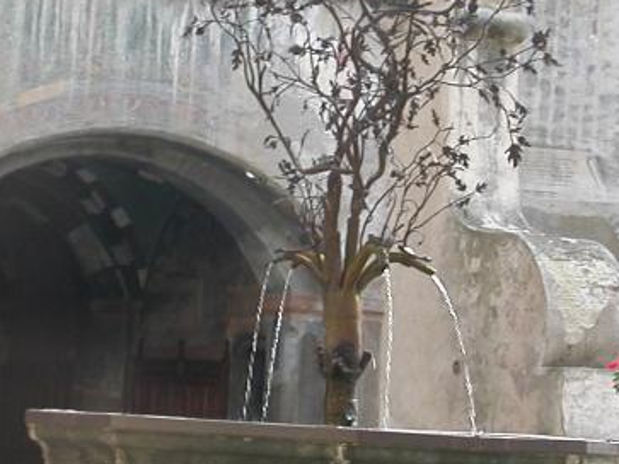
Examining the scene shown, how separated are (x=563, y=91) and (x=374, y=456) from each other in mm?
13926

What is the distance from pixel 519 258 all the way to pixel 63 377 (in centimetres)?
662

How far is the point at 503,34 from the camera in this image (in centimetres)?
1836

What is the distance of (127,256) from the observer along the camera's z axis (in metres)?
22.3

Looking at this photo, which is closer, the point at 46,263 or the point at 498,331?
the point at 498,331

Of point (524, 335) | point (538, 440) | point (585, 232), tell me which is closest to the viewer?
point (538, 440)

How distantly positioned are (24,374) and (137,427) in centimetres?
1457

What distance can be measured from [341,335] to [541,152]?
12513mm

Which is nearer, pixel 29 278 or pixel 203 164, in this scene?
pixel 203 164

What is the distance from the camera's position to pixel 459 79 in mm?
18433

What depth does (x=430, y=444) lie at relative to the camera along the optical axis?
9.18 m

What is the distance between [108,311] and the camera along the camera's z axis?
74.9ft

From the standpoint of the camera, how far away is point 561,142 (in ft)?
74.5

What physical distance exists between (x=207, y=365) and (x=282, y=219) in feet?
7.32

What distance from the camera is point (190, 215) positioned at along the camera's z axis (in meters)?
21.3

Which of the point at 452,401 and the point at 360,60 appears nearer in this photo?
the point at 360,60

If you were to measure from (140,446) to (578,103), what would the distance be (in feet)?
45.4

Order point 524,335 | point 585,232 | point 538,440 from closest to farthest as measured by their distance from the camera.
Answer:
point 538,440 → point 524,335 → point 585,232

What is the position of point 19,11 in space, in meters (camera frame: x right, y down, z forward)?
(-2.08, -1.58, 18.45)

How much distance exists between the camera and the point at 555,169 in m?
22.6

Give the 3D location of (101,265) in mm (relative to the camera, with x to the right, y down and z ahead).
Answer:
(-1837, 294, 22708)

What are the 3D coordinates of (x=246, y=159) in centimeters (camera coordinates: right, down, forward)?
(-47, -53, 1895)

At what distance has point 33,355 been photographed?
23723 millimetres
